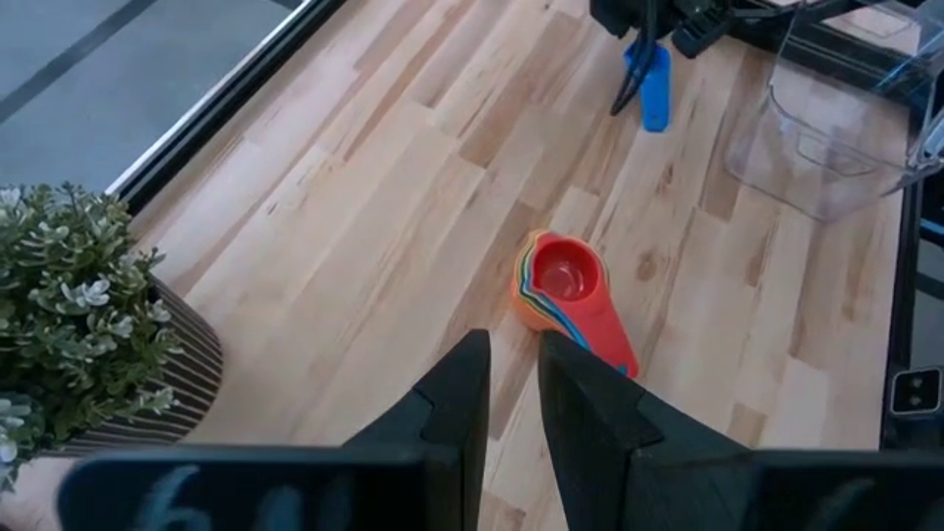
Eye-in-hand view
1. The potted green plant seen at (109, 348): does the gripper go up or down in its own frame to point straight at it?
Go down.
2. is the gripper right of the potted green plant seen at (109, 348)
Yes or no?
Yes
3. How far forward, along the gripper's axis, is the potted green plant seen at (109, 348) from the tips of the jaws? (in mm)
Estimated 122 mm.
